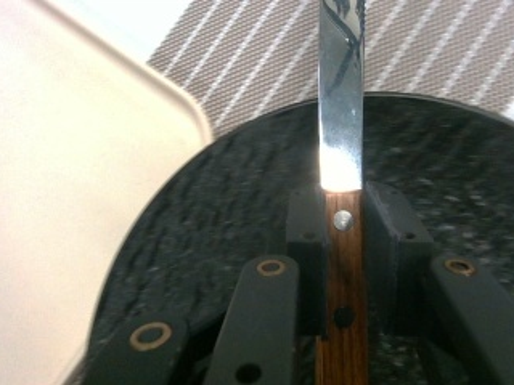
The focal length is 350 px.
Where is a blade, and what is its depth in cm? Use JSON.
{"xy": [347, 122], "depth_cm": 9.7}
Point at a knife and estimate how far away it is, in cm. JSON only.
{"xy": [342, 345], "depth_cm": 9.2}
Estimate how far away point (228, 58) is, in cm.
16.3
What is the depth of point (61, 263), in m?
0.160
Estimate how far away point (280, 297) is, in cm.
6.3
